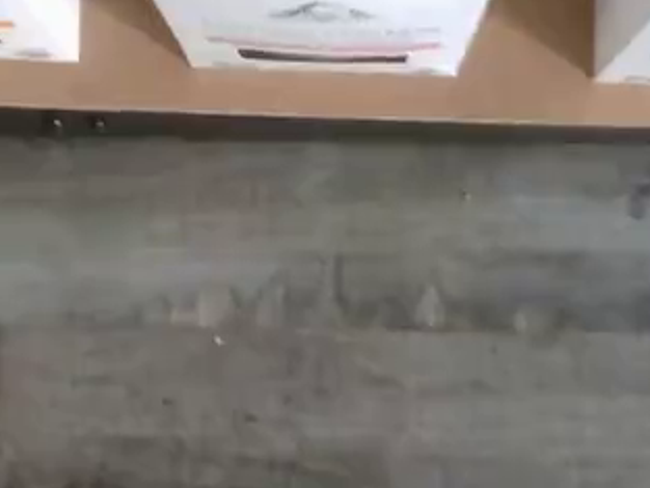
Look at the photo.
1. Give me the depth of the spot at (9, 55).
approximately 554 millimetres
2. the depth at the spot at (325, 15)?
approximately 451 millimetres
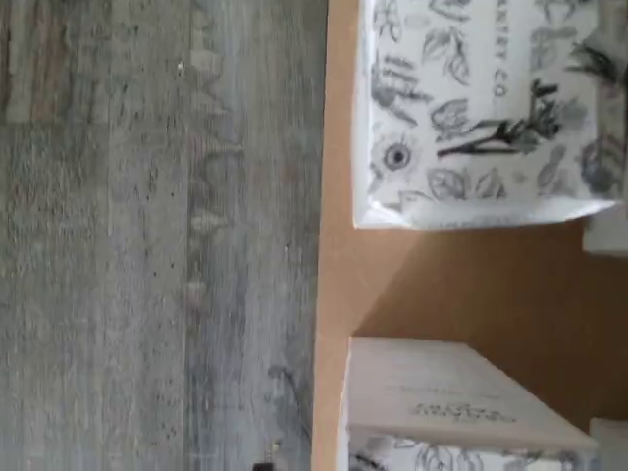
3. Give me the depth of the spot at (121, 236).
approximately 405 millimetres
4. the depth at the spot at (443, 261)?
approximately 331 millimetres
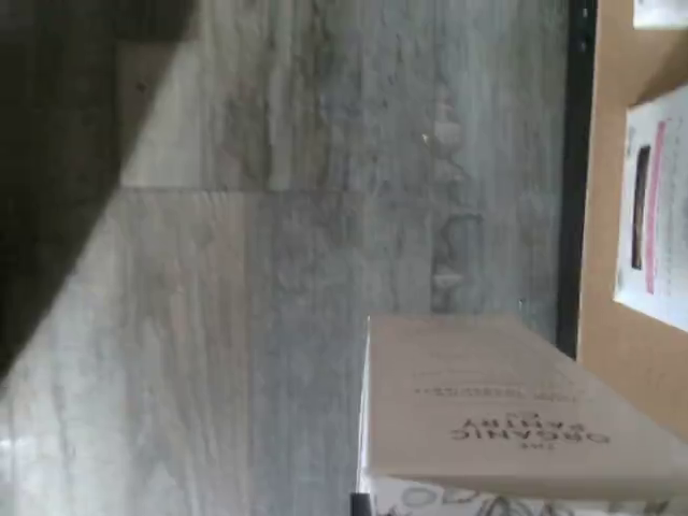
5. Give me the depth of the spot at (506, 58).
approximately 475 millimetres
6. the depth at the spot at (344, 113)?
approximately 484 millimetres
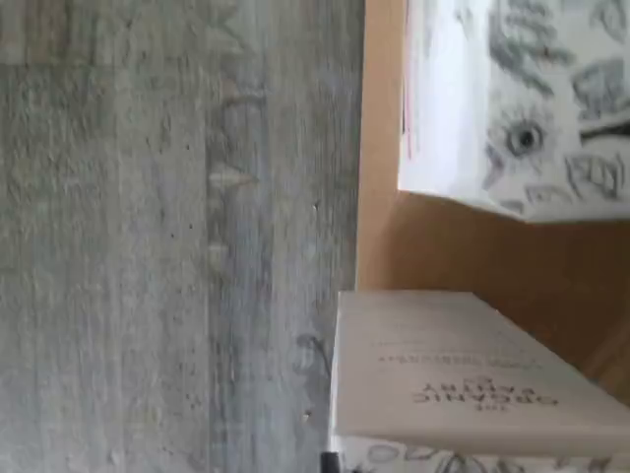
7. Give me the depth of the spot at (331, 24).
approximately 359 millimetres
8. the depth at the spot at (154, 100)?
approximately 364 millimetres
